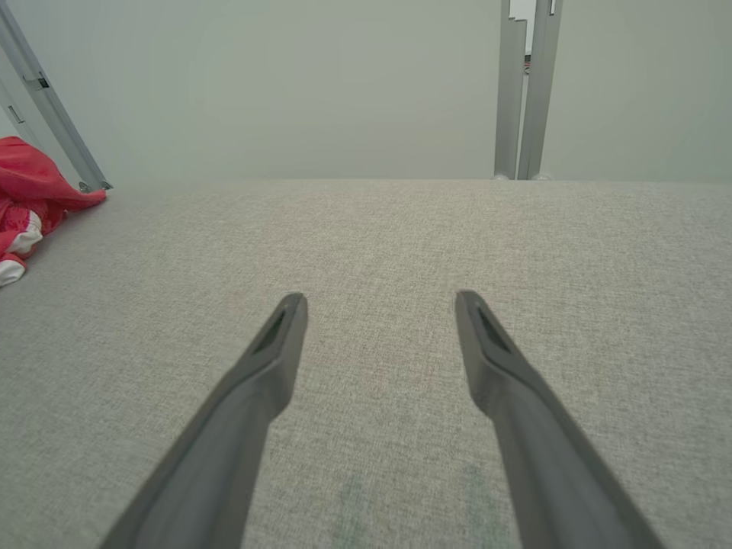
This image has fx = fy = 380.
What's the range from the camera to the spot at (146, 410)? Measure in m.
Approx. 0.20 metres.

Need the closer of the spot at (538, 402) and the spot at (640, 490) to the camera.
The spot at (538, 402).

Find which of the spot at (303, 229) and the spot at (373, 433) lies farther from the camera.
The spot at (303, 229).

